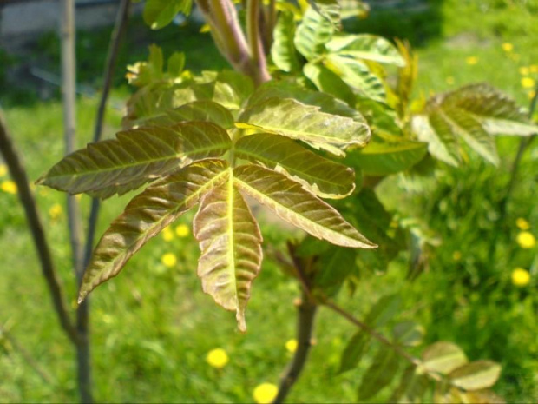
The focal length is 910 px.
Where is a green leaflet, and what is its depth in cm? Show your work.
Location: (135, 158)
Edges: (36, 182), (227, 134)
Apparent size = √((227 - 36)² + (182 - 134)²) = 197 px
Actual size ≈ 7.0 cm
Depth = focal length × actual size / apparent size = 910 × 7.0 / 197 = 32.3 cm
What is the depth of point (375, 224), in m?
0.408
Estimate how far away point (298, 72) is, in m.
0.391
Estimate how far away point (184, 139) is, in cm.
32.4
